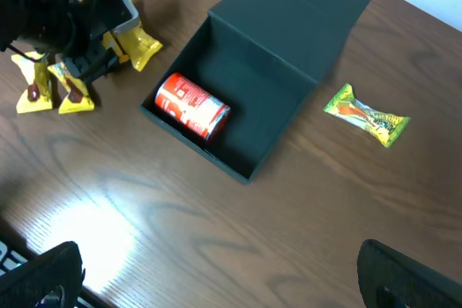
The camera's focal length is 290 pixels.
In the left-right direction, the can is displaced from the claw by 0.029 metres to the left.
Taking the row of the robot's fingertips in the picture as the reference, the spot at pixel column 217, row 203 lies above it.
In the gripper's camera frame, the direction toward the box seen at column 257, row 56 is up.
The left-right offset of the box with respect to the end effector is 0.065 metres to the right.
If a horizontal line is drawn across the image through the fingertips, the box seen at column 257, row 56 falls above it.
